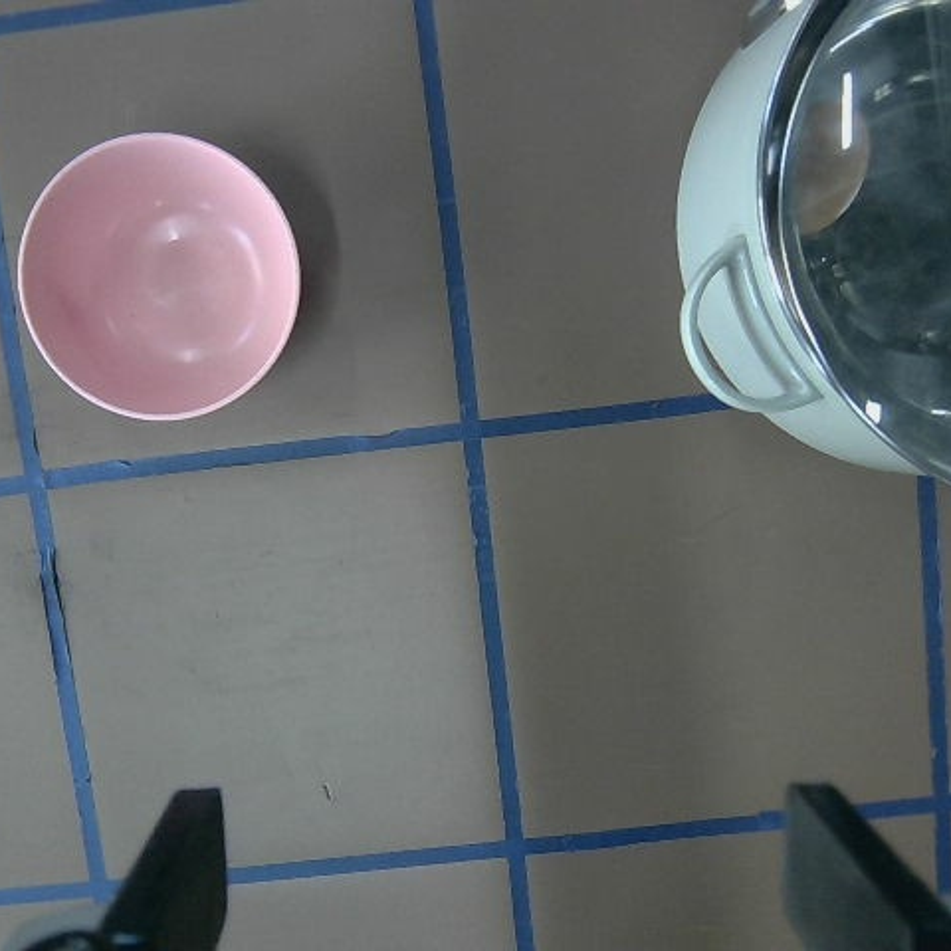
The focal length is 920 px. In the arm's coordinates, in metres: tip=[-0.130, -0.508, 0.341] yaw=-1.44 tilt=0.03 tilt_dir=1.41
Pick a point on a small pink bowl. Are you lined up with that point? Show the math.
Small pink bowl: at (159, 256)
Going straight down, the gripper lands at: (469, 523)
Offset right in the image: about -0.162 m
Offset up in the image: about 0.143 m
Image right, in the arm's axes = (cos(yaw), sin(yaw)) = (cos(-1.44), sin(-1.44)) = (0.130, -0.991)
Image up, in the arm's axes = (-sin(yaw), cos(yaw)) = (0.991, 0.130)
Move = offset right * image right + offset up * image up = -0.162 * (0.130, -0.991) + 0.143 * (0.991, 0.130) = (0.121, 0.179) m
Target = tip + move = (-0.130, -0.508) + (0.121, 0.179) = (-0.009, -0.329) m
Length of the move = sqrt(0.121^2 + 0.179^2) = 0.216 m
Lined up (within 0.02 m)? 0.216 >= 0.02, so no
